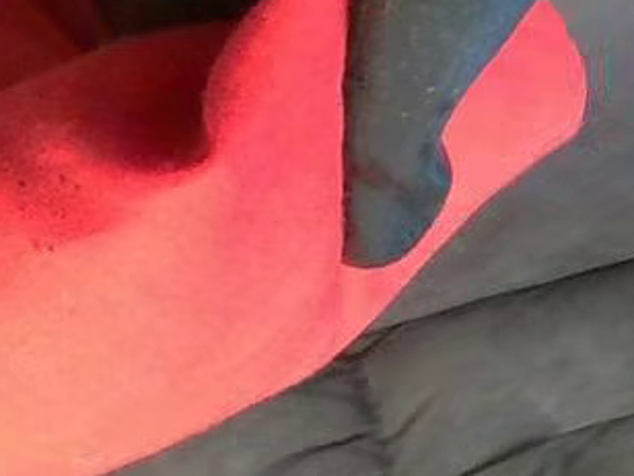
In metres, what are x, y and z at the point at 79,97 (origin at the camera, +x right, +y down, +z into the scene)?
(-0.018, -0.011, 0.060)

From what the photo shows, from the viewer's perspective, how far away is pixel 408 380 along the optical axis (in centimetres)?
73.6

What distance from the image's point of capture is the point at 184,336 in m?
0.068

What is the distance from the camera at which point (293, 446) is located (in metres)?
0.727

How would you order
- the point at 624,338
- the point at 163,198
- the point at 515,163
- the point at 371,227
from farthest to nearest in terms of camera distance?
the point at 624,338
the point at 515,163
the point at 371,227
the point at 163,198

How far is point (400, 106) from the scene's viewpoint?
0.210 ft

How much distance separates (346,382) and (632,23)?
39.6 centimetres

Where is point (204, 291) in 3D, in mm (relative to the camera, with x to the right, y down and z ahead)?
(-9, 4, 65)

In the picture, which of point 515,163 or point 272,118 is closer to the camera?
point 272,118

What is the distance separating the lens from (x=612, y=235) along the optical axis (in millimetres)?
680

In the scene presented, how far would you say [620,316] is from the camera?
708 mm

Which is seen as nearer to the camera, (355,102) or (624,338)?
(355,102)

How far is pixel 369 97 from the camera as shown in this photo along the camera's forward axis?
0.207 feet

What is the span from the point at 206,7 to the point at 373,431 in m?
0.706

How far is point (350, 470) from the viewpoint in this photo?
0.724 metres

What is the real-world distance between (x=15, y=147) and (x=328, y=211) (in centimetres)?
2.7

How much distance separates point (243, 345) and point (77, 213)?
0.90 inches

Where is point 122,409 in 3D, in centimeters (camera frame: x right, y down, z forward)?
(-1.8, 1.5, 7.2)

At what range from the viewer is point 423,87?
0.208 feet

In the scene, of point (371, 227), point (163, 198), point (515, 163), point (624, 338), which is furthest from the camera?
point (624, 338)

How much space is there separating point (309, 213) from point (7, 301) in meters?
0.025

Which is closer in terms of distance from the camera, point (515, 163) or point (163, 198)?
point (163, 198)
